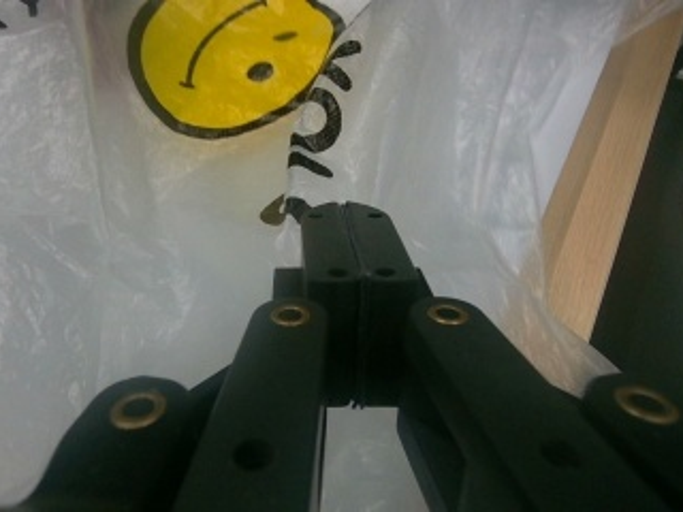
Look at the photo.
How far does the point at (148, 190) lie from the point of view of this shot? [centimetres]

About 19.7 centimetres

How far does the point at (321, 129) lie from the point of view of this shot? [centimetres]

About 21.0 centimetres

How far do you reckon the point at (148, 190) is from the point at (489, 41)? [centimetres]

About 17.8 centimetres

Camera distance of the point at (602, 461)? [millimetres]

About 50 millimetres

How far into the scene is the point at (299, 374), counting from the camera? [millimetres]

About 64 millimetres

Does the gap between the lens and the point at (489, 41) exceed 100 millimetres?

Yes

